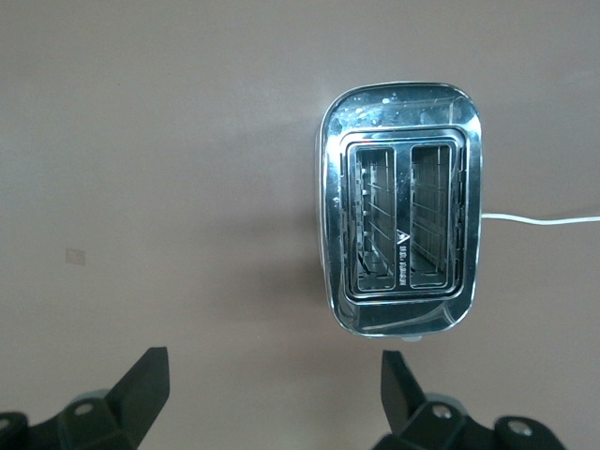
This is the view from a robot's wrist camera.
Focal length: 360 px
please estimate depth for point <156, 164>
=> About 0.519 meters
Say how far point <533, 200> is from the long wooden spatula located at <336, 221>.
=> No long wooden spatula in view
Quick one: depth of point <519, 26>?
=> About 0.487 meters
